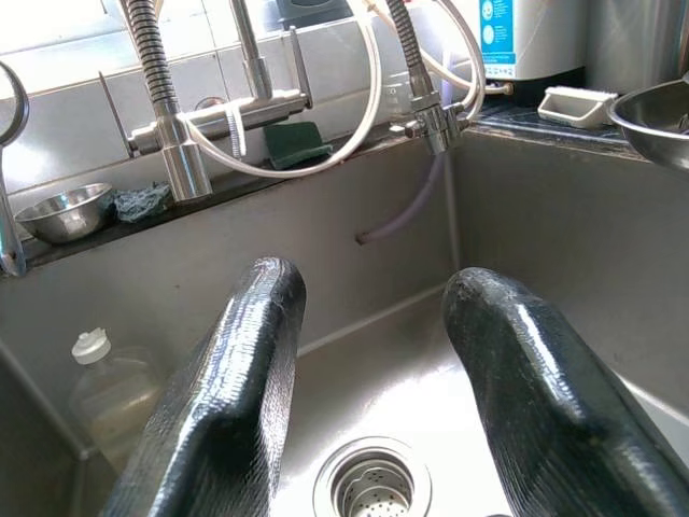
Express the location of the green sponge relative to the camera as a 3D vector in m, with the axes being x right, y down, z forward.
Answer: (-0.057, -0.134, 0.493)
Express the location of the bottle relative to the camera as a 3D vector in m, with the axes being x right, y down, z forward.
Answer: (-0.210, 0.126, 0.392)
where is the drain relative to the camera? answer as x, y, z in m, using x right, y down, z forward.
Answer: (0.027, 0.209, 0.412)
